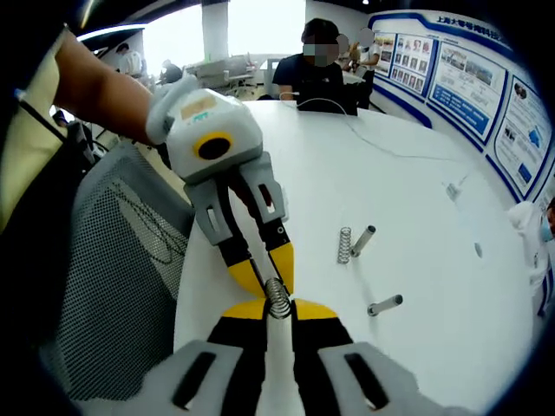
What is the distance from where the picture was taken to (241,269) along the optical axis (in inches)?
5.92

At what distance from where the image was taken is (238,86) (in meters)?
3.17

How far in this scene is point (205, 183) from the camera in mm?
153

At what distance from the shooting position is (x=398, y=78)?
2.08 metres

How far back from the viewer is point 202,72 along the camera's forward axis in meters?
2.98

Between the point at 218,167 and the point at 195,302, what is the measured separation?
0.532 ft

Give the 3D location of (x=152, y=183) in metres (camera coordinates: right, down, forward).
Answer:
(-0.177, -0.042, 0.204)

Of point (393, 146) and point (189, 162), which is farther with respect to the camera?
point (393, 146)

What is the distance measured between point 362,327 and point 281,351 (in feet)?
0.33

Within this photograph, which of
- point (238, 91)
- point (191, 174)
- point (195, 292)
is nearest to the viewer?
point (191, 174)

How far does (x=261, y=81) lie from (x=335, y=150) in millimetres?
4226

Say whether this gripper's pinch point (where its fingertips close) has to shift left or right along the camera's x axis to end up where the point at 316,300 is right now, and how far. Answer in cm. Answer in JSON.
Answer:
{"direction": "right", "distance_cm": 3.9}

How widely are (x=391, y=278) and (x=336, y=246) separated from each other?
3.79 inches

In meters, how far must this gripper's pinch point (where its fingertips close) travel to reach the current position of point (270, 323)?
0.08

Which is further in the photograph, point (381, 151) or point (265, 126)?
point (265, 126)

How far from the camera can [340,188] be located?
316 millimetres

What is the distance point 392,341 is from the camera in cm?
15.5

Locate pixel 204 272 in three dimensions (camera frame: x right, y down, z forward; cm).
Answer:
(-9.9, 7.6, 21.4)

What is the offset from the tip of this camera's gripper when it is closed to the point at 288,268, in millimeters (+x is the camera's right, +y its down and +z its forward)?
(3, -14, 31)

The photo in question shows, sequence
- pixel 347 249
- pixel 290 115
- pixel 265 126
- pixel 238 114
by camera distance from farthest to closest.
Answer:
pixel 290 115
pixel 265 126
pixel 347 249
pixel 238 114

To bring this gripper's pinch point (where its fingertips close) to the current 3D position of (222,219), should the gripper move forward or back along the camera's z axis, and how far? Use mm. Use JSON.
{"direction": "forward", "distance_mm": 26}

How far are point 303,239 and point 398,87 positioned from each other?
3669 millimetres

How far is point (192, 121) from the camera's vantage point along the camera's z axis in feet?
0.31

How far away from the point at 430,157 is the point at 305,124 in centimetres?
44.4

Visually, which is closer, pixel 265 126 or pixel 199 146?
pixel 199 146

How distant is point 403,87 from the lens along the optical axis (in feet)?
6.69

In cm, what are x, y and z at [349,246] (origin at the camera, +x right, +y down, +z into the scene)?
(9.6, 4.6, 23.9)
